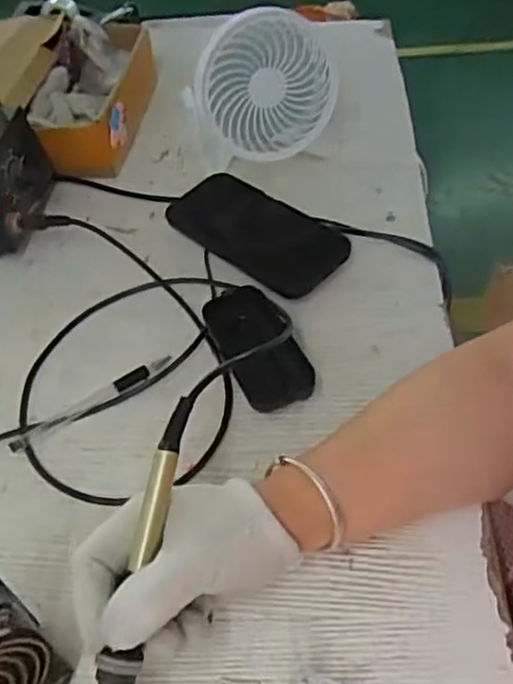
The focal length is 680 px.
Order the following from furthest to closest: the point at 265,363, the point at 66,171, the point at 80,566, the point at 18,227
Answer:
the point at 66,171 > the point at 18,227 > the point at 265,363 > the point at 80,566

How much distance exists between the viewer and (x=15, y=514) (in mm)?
450

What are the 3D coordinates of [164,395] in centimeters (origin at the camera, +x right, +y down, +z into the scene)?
(-6.8, 3.9, 50.1)

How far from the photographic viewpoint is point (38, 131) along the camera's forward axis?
24.01 inches

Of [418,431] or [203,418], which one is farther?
[203,418]

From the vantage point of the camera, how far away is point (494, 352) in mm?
435

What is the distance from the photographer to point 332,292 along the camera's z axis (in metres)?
0.550

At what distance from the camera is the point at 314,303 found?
54.4 cm

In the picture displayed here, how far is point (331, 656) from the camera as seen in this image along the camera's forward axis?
38.8 centimetres

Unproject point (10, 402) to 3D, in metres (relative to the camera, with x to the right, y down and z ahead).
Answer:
(-0.181, 0.044, 0.499)

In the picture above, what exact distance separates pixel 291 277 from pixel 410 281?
9.8cm

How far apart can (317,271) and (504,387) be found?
194 millimetres

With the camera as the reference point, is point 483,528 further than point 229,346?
No

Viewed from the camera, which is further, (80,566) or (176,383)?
(176,383)

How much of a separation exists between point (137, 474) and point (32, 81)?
41.9 centimetres

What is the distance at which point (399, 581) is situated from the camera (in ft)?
1.356

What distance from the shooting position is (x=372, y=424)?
418mm

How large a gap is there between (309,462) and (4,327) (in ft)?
0.964

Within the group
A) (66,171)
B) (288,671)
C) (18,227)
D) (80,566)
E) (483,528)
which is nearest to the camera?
(80,566)

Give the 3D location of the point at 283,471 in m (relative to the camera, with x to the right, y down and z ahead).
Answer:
(0.016, 0.076, 0.402)

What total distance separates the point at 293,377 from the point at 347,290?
0.114 meters

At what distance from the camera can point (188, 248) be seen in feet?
1.916

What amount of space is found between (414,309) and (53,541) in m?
0.320
